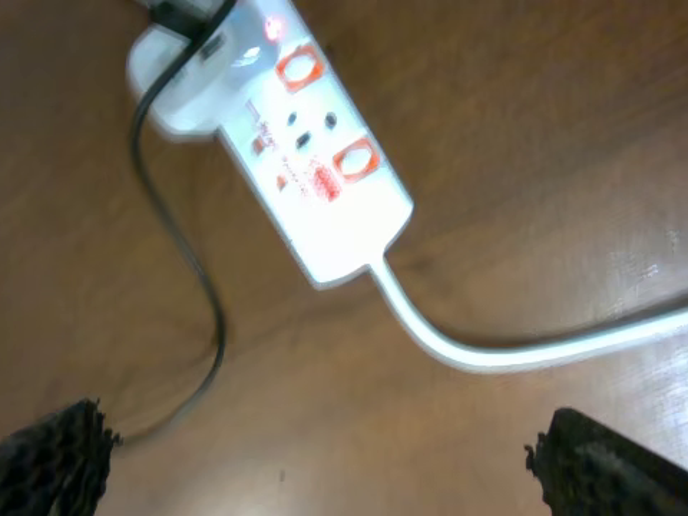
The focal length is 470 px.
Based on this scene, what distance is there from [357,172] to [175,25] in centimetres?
10.6

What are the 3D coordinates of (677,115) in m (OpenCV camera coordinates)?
(0.164, -0.070, 0.232)

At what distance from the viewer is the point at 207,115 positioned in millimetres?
217

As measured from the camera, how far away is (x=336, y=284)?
0.280 meters

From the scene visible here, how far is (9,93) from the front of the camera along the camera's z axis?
29.7 centimetres

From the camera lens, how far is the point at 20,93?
0.295 meters

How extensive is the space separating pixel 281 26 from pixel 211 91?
2.16 inches

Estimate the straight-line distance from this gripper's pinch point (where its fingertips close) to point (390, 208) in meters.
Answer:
0.161

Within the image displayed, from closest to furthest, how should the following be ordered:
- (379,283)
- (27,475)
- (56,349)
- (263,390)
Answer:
(27,475) < (379,283) < (263,390) < (56,349)

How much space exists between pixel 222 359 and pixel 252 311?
41 mm

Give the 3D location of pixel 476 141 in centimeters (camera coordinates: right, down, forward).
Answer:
(7.1, -6.3, 25.1)

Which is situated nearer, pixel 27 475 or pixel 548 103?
pixel 27 475

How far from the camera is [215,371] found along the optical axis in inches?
12.08

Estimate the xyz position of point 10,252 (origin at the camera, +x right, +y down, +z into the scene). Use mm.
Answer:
(-237, -4, 320)

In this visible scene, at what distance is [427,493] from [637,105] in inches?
9.89

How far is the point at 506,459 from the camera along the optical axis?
28.2 centimetres

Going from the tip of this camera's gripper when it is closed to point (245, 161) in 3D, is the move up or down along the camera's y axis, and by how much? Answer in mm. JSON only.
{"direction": "up", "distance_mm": 87}

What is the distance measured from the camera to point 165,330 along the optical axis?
0.308m

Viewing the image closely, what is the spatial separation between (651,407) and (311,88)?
0.830 feet

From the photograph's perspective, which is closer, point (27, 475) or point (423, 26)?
point (27, 475)

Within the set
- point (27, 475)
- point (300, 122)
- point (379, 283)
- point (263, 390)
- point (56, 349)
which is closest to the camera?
point (27, 475)

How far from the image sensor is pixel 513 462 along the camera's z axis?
28.2cm

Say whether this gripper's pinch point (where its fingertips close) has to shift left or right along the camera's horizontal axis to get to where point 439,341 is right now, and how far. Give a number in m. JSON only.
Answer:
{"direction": "right", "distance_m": 0.058}

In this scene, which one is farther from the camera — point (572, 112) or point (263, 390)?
point (263, 390)

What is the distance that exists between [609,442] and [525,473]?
0.237 metres

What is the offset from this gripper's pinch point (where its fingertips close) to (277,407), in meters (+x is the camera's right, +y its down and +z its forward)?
(-0.040, 0.064, 0.208)

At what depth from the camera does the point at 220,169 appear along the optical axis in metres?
0.280
